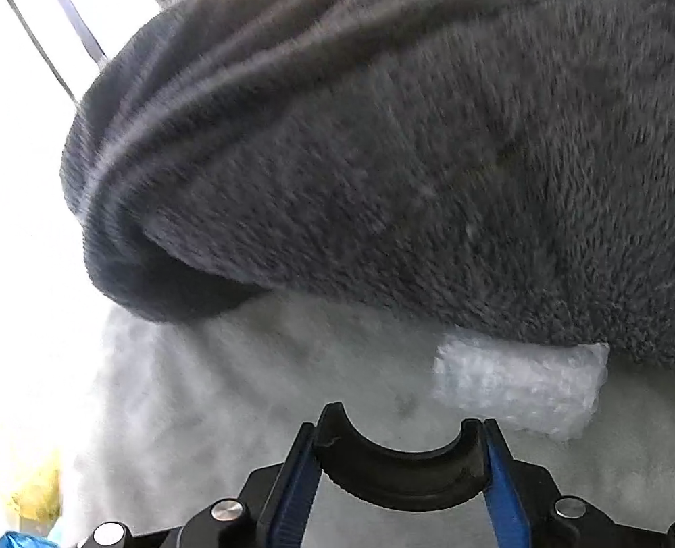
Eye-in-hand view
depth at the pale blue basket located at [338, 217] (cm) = not visible
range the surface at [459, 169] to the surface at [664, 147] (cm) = 7.5
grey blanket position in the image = [534, 137]
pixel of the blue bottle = no blue bottle visible
